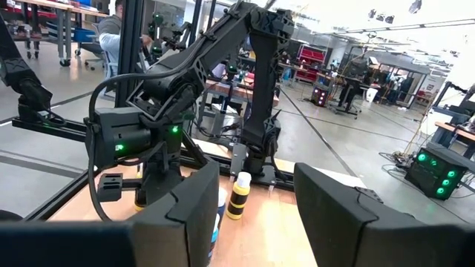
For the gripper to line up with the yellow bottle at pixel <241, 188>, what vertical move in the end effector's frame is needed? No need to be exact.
down by 22 centimetres
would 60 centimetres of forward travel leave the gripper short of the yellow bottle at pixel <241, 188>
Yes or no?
no
